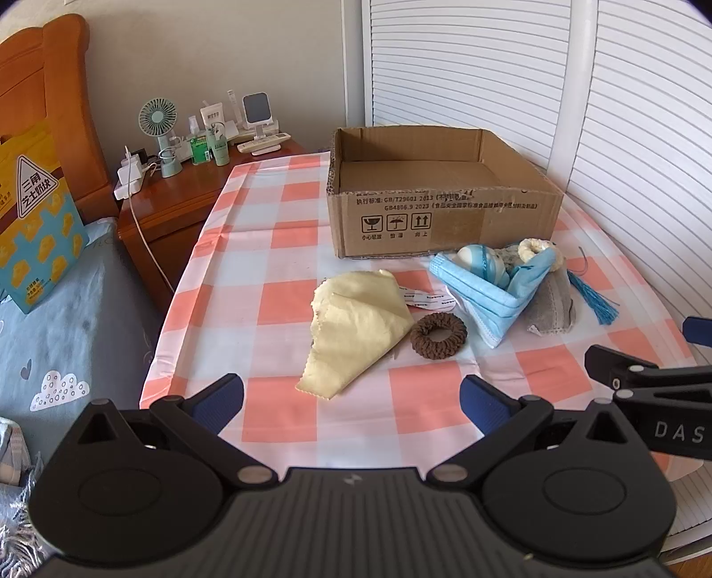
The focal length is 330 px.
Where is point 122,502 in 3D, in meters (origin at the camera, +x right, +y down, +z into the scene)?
(-0.043, 0.038, 0.042)

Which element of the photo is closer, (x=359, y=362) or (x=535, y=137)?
(x=359, y=362)

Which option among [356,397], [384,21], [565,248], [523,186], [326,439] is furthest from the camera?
[384,21]

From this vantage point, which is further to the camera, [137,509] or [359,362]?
[359,362]

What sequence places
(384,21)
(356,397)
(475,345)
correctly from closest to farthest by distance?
(356,397)
(475,345)
(384,21)

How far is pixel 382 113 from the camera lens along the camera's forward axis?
973mm

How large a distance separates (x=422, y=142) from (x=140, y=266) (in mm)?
618

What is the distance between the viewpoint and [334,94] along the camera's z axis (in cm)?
98.1

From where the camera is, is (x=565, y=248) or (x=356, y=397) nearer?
(x=356, y=397)

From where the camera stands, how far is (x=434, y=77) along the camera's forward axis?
696 millimetres

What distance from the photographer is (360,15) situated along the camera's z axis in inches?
30.97

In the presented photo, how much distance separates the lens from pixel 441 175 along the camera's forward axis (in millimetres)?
461

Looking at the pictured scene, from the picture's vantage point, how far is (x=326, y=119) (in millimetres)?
1036

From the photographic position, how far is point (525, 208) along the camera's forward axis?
302 millimetres

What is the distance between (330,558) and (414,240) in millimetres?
315

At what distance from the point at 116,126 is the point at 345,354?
3.237 feet

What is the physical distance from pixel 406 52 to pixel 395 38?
0.070 metres

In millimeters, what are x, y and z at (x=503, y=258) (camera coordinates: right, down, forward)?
(154, -41, 309)

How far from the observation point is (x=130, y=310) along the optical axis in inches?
21.58

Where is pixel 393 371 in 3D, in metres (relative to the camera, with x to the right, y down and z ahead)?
(0.033, 0.055, 0.250)

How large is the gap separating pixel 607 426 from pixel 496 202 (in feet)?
0.899

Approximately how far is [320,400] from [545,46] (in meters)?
0.680

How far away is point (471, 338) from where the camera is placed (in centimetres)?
26.6
